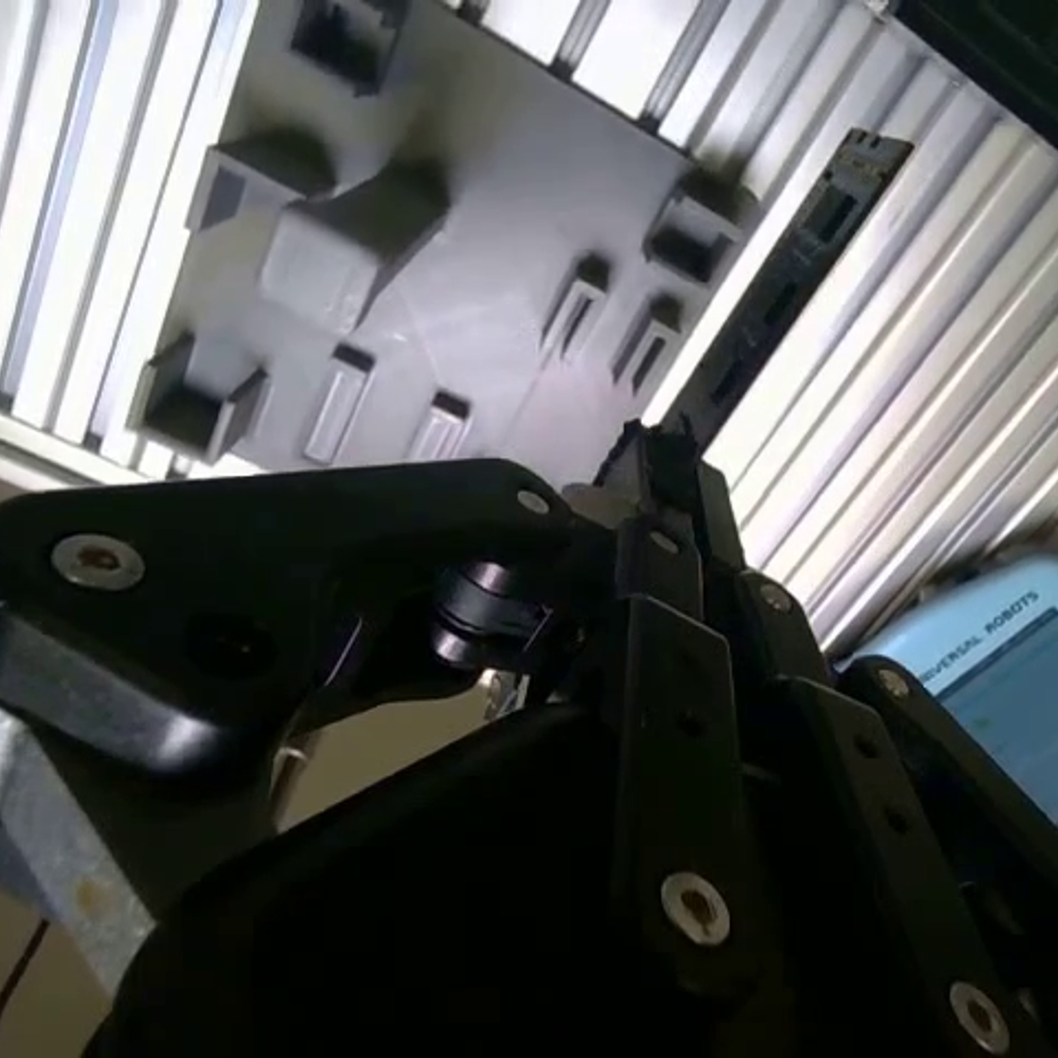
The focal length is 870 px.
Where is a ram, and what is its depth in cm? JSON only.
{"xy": [799, 267], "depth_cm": 15.6}
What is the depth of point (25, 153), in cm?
35.0
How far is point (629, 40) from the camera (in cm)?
33.8
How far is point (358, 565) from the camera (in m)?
0.087
